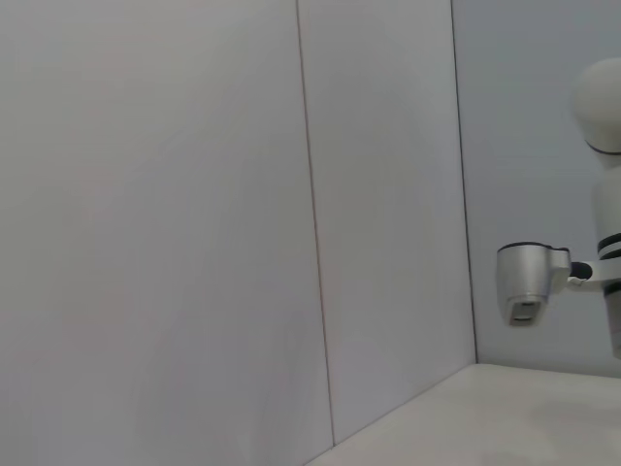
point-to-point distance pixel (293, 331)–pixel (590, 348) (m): 0.520
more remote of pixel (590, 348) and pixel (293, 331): pixel (590, 348)
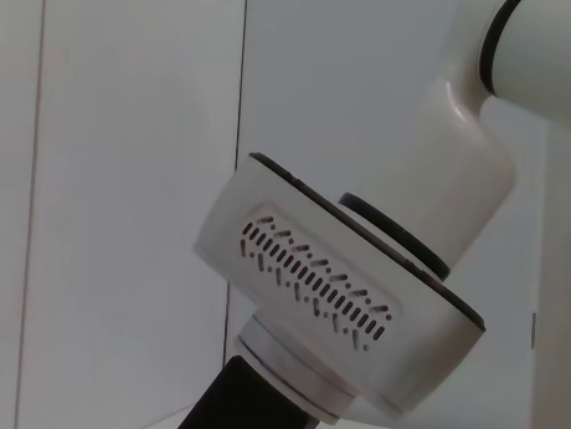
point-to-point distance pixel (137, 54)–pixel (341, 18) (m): 0.312
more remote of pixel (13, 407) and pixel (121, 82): pixel (121, 82)
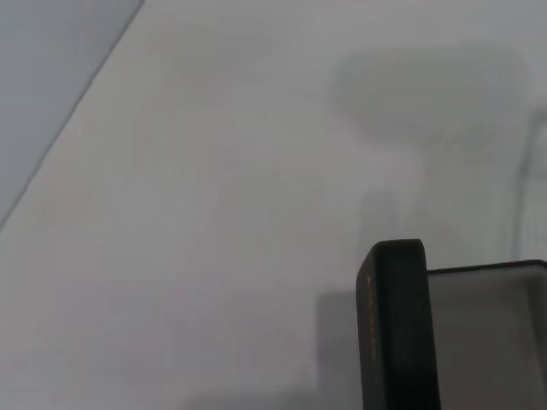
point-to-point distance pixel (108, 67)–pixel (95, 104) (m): 0.030
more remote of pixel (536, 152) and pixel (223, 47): pixel (223, 47)
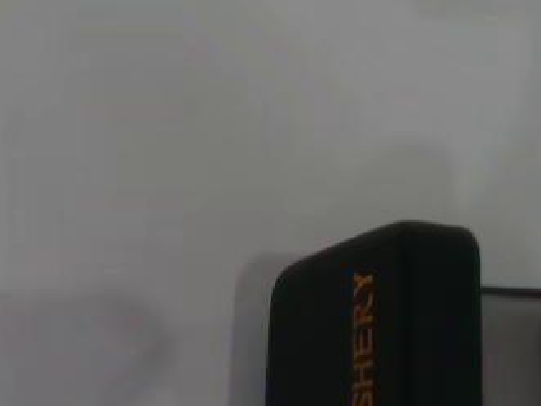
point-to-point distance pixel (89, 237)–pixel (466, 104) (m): 0.113
